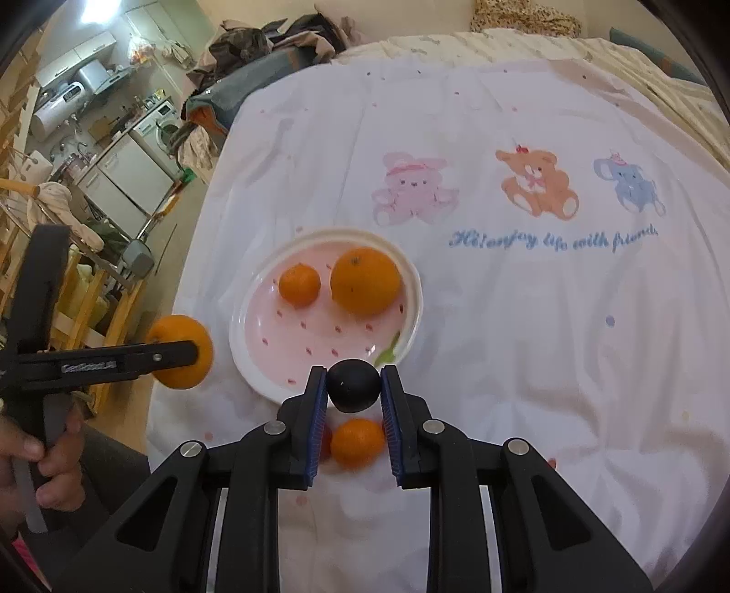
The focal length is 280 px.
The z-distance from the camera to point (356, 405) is 11.3 centimetres.
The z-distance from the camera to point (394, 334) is 25.0 centimetres.
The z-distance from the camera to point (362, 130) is 41.8 centimetres.
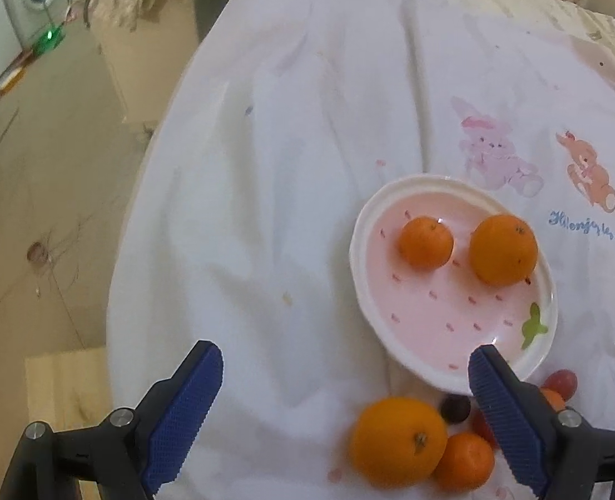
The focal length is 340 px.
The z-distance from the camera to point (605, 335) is 24.1 centimetres.
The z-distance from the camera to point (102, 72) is 121.6 centimetres.
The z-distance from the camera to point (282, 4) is 36.5 centimetres.
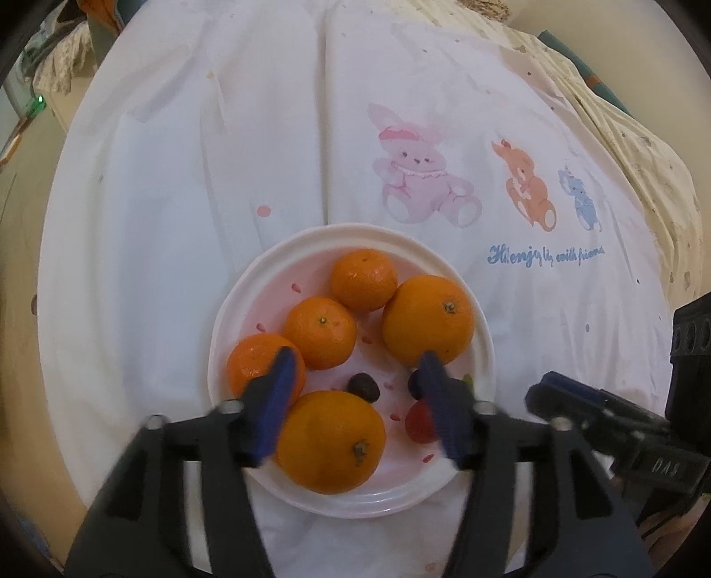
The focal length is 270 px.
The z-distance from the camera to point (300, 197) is 20.2 centimetres.
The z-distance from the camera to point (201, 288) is 15.7 centimetres.
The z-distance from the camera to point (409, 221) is 22.6 centimetres.
